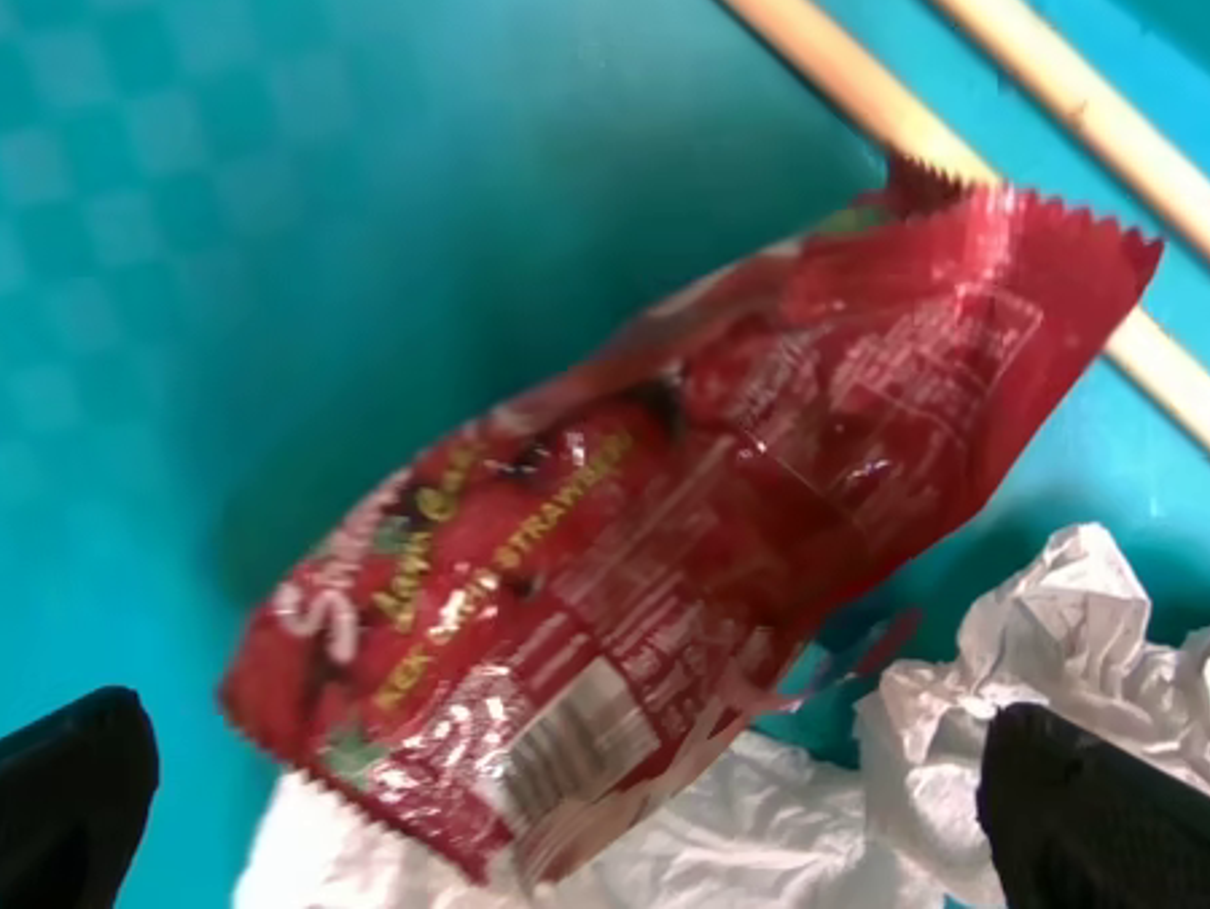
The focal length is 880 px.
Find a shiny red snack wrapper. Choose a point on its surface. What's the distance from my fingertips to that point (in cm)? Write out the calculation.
Where the fingertips would meet: at (561, 736), depth ≈ 9.5 cm
Shiny red snack wrapper: at (528, 638), depth ≈ 11.1 cm
Ahead = object depth - fingertip depth = 11.1 - 9.5 = 1.6 cm
Right of the fingertips ≈ -0.4 cm
Down from the fingertips ≈ -0.7 cm
Total distance = √(ahead² + right² + down²) = √(1.6² + (-0.4)² + (-0.7)²) = 1.8 cm
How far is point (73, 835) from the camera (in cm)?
8.2
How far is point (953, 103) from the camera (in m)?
0.12
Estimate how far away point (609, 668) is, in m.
0.11
